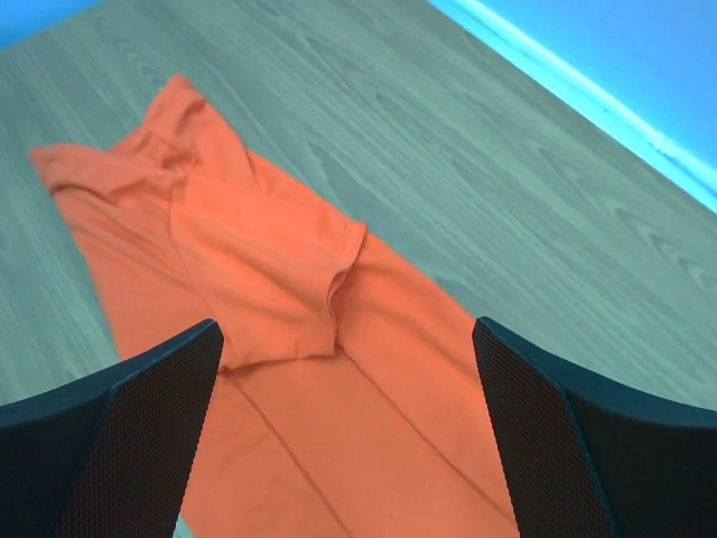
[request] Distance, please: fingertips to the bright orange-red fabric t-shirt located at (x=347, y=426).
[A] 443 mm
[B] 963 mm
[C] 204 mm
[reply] C
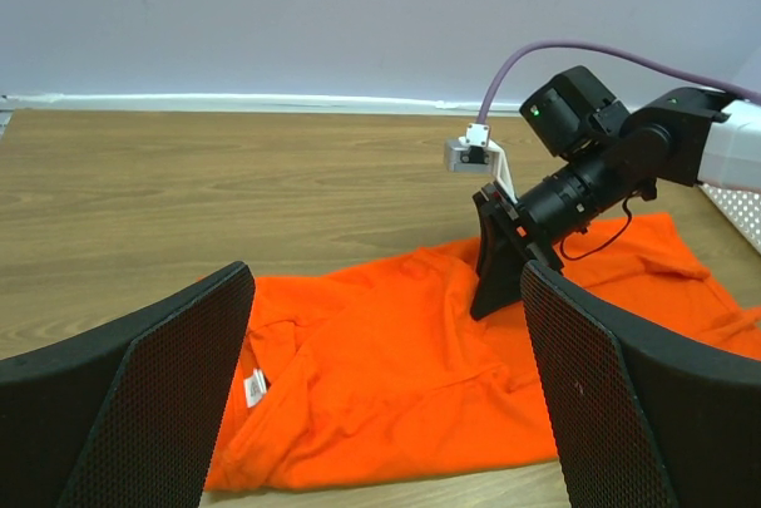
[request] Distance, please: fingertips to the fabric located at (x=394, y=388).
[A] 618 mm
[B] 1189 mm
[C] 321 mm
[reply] C
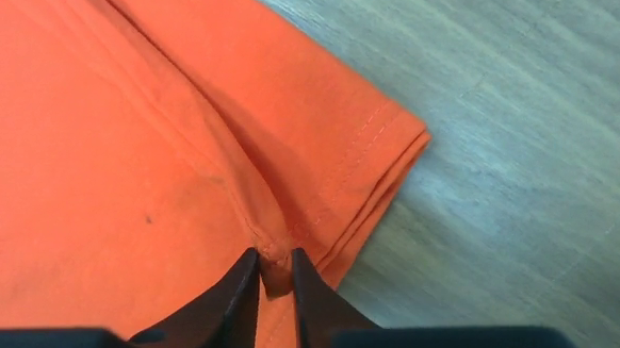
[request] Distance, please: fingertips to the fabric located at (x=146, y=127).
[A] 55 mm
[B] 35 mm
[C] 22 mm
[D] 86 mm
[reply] D
